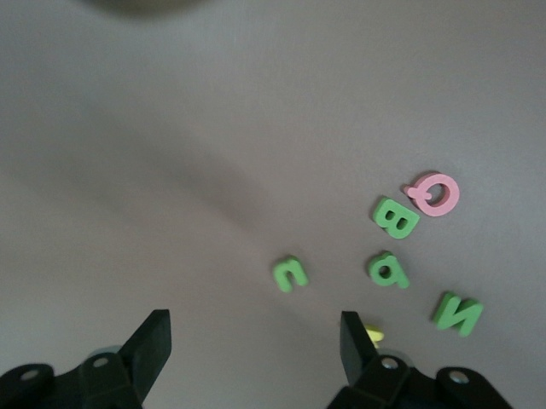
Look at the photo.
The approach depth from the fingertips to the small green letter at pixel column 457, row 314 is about 4 inches.
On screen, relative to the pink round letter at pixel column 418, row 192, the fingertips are lower.
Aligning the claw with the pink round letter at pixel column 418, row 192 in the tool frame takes 5 inches to the right and 3 inches up.
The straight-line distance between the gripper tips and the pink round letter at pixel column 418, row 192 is 6 inches.
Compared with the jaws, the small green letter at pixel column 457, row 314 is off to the right.
